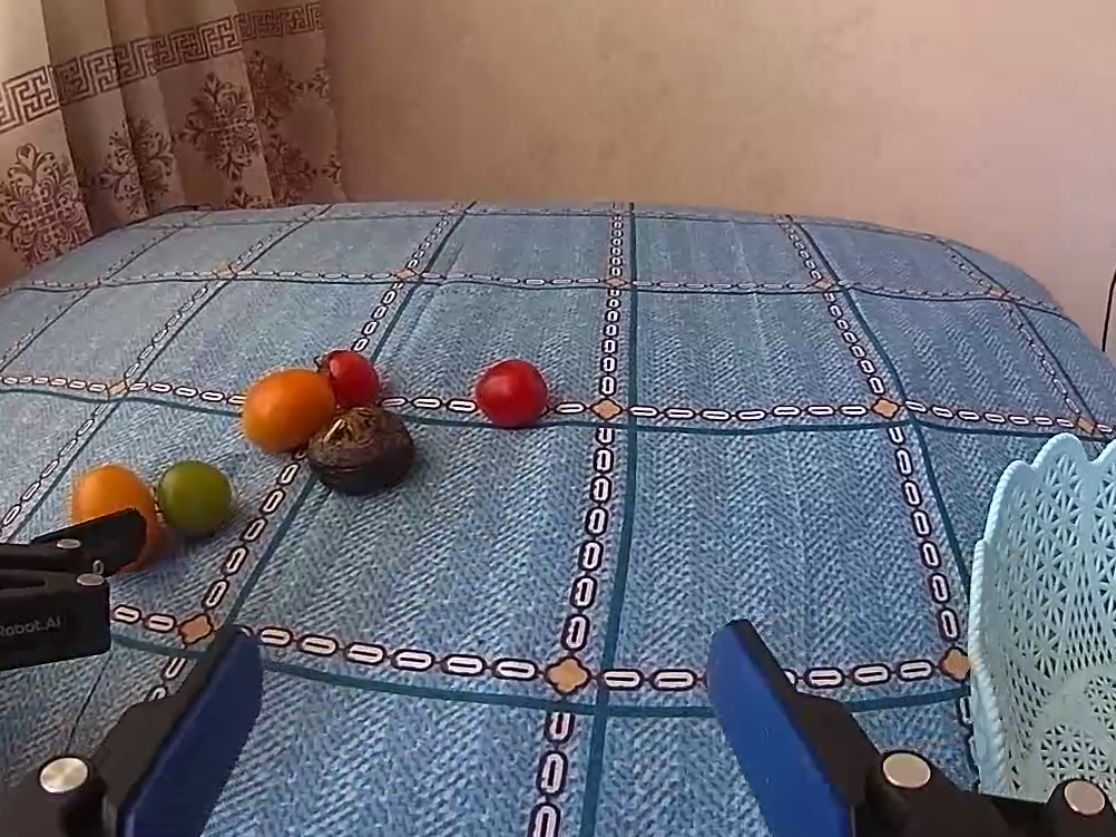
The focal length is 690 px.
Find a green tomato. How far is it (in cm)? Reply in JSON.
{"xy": [191, 490], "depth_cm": 24.1}
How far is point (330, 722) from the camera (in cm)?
18.8
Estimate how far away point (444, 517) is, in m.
0.252
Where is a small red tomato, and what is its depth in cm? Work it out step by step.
Position in the image: (512, 395)
Edges: (487, 369), (537, 418)
Span in the image = √((537 − 487)² + (418 − 369)²) = 70 px
Actual span ≈ 2.9 cm
Depth = focal length × actual span ÷ span in the image = 690 × 2.9 ÷ 70 = 28.6 cm
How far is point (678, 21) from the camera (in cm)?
89.4
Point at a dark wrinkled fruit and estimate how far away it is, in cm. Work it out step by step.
Position in the image: (364, 450)
Edges: (327, 487), (399, 420)
Span in the image = √((399 − 327)² + (487 − 420)²) = 98 px
Actual span ≈ 3.8 cm
Depth = focal length × actual span ÷ span in the image = 690 × 3.8 ÷ 98 = 26.8 cm
